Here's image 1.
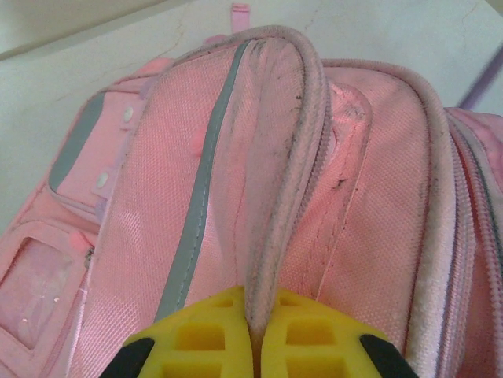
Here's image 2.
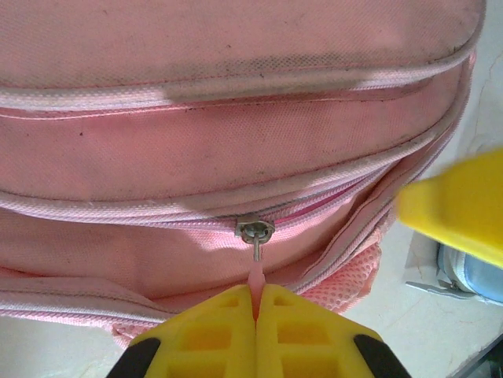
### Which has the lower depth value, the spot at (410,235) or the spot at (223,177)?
spot at (223,177)

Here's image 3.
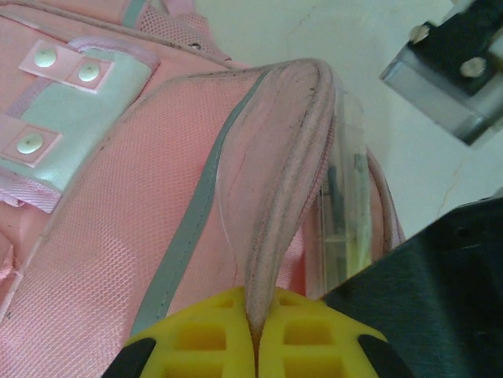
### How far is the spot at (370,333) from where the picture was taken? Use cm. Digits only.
6.4

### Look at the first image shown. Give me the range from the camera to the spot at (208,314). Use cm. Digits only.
7.4

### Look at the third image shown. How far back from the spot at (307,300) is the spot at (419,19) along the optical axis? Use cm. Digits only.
37.8

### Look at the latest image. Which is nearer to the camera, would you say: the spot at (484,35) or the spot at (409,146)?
spot at (484,35)

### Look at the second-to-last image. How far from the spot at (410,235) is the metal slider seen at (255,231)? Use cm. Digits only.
22.0

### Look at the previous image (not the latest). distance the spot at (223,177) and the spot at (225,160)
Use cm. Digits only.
0.5

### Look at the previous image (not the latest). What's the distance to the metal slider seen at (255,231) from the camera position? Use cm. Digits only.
10.4

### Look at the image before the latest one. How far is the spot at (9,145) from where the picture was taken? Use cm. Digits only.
8.7

